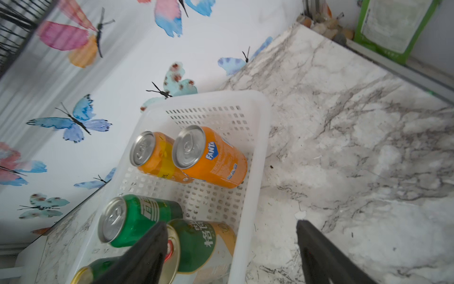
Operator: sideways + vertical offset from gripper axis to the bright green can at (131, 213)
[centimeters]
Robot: Shift 13.2cm left and 9.0cm down.
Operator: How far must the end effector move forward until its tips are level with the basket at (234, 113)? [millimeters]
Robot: Close to 167mm.
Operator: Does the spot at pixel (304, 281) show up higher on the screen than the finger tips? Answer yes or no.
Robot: No.
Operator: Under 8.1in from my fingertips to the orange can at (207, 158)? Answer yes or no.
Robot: yes
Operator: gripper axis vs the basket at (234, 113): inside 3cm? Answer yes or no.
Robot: yes
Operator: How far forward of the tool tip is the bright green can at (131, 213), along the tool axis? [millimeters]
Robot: About 88mm, forward only.
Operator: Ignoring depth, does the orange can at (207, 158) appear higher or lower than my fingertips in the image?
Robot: The orange can at (207, 158) is higher in the image.
